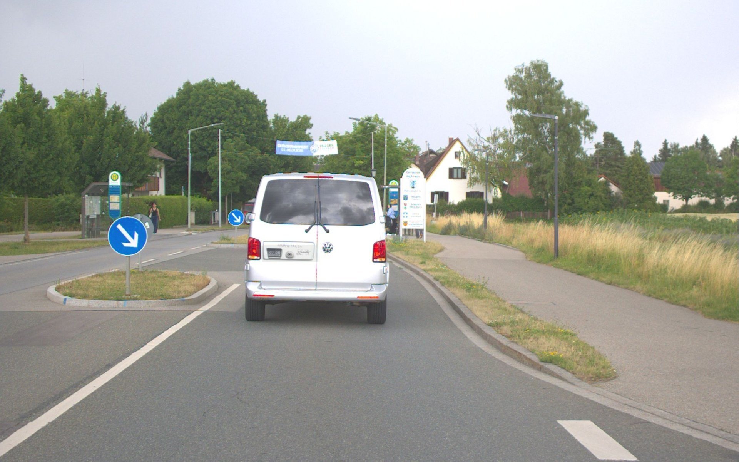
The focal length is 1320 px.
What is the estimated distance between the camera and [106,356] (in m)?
12.9

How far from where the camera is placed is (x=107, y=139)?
63.6 meters

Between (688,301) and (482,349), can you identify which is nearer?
(482,349)

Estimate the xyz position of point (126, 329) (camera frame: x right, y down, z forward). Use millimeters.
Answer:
(-2863, 1222, 15674)

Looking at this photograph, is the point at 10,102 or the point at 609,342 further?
the point at 10,102

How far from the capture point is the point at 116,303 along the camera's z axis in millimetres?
19346

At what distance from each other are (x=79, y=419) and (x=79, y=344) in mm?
4875

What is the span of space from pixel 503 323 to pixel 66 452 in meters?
9.05

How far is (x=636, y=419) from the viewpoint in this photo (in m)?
9.82

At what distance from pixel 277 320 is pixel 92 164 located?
48.3m

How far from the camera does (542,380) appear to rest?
39.5 ft

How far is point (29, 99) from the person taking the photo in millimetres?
54392

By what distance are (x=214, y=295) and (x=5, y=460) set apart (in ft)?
43.2

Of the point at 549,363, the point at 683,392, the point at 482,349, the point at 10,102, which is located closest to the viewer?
the point at 683,392

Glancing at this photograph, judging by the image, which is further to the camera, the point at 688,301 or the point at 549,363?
the point at 688,301

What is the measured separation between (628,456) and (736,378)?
14.1 ft

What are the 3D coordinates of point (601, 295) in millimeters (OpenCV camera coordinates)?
(4157, 1227, 23446)

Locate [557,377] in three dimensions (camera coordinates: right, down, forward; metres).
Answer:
(1.79, 1.41, 12.36)

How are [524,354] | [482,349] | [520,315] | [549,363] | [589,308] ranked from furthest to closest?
1. [589,308]
2. [520,315]
3. [482,349]
4. [524,354]
5. [549,363]

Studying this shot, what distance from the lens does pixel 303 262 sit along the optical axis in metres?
16.3

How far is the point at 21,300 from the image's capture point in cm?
2092

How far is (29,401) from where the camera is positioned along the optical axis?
33.1ft

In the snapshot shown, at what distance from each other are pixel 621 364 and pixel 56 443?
6.46 metres
